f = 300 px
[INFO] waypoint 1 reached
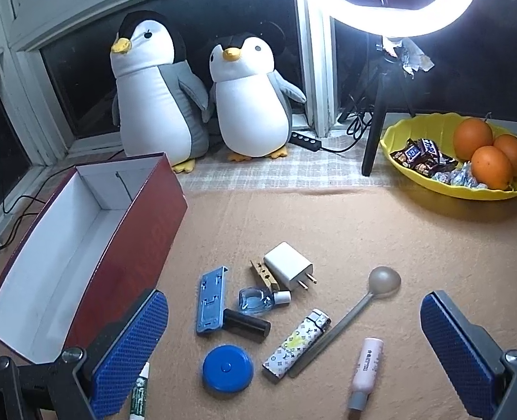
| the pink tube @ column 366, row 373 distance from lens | 226 mm |
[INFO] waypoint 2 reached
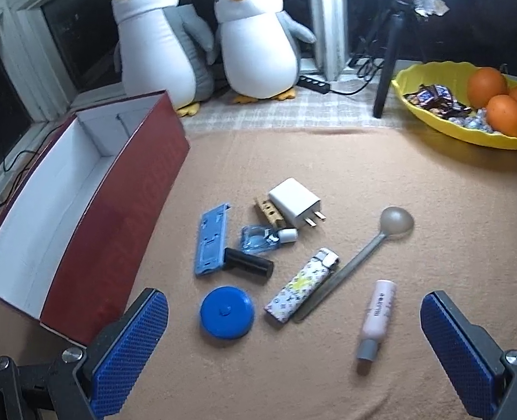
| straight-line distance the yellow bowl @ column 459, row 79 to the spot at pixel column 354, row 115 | 213 mm |
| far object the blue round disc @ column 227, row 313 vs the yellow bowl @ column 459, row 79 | the yellow bowl |
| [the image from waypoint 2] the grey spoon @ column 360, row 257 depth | 273 mm |
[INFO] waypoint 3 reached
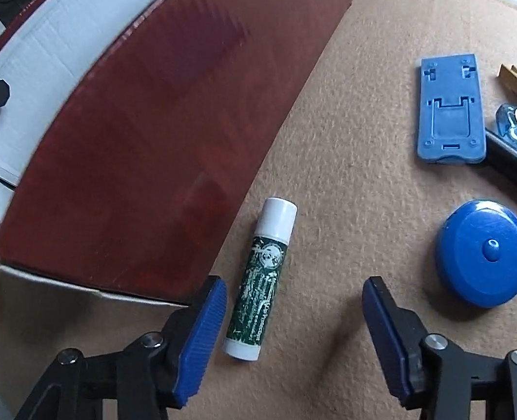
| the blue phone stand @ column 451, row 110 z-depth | 128 mm |
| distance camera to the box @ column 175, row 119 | 82 mm |
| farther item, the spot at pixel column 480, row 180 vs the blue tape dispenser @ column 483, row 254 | the spot at pixel column 480, row 180 |
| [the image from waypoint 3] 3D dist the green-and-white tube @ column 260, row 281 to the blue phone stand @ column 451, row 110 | 128 mm |
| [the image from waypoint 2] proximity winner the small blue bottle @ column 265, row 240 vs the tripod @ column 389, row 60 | the small blue bottle |
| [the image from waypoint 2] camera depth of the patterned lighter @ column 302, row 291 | 257 mm |
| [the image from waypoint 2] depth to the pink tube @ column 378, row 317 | 218 mm |
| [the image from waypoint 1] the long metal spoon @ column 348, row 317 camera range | 286 mm |
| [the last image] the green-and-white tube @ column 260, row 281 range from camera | 120 mm |
